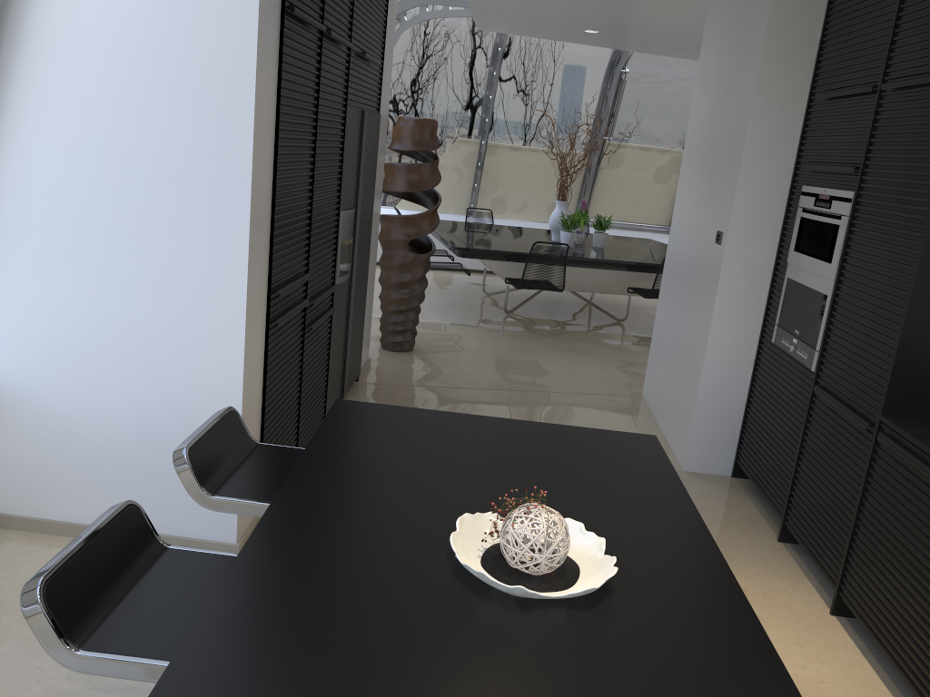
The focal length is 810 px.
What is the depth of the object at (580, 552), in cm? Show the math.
Endpoints: (452, 549), (616, 562)
True size ≈ 33.4 cm
Apparent size = √((616 − 452)² + (562 − 549)²) = 165 px
Distance from the camera = focal length × true size / apparent size = 810 × 33.4 / 165 = 164.0 cm
